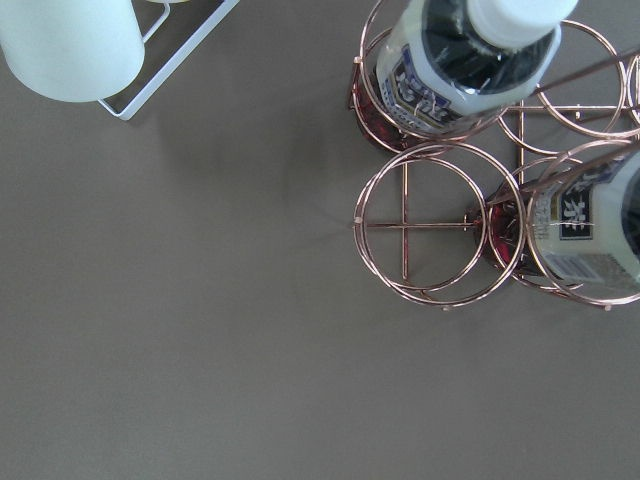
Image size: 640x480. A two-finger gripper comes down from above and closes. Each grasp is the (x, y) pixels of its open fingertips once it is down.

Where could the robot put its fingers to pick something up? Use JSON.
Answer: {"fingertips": [[350, 269], [386, 250]]}

